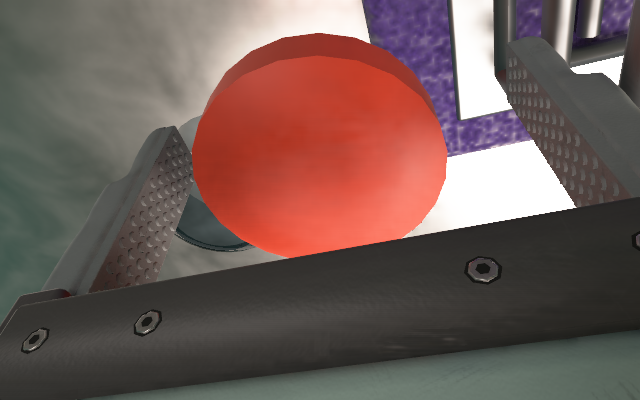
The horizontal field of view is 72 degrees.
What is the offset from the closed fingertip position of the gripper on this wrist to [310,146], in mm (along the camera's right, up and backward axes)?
(-8, -17, 42)

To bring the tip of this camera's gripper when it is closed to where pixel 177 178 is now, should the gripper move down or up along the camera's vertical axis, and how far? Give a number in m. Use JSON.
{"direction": "down", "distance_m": 0.023}

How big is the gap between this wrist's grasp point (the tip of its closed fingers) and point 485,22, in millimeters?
98

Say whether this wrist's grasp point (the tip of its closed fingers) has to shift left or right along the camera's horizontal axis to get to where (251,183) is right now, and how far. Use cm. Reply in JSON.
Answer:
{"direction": "left", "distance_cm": 2.4}

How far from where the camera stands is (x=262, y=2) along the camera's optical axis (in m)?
0.210

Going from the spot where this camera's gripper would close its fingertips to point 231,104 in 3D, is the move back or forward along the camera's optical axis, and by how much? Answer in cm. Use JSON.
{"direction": "back", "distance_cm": 4.5}

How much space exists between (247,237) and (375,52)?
65mm

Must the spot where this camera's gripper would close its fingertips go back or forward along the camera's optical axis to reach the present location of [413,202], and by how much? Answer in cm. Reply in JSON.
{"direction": "back", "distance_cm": 2.8}

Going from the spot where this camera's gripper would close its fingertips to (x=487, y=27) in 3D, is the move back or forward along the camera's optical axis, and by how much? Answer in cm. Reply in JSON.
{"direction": "forward", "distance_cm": 4.9}

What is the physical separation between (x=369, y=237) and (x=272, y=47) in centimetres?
6.0

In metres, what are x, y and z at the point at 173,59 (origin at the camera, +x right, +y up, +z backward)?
(-0.077, 0.074, -0.230)

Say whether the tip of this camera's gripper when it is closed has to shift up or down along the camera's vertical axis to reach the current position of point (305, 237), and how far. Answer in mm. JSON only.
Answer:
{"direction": "down", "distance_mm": 41}

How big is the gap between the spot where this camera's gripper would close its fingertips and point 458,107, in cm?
10.2

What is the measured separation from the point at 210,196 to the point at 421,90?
0.064 m

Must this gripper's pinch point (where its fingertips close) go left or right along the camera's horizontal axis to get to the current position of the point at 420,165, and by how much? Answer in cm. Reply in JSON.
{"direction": "right", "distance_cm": 2.1}

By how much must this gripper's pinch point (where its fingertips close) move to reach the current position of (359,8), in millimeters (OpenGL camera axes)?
(14, 62, -62)

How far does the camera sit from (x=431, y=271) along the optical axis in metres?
0.061

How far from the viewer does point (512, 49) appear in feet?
0.422

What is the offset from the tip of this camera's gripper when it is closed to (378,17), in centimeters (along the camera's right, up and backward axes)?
(2.1, 5.3, -4.9)

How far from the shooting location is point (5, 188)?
29.0 cm
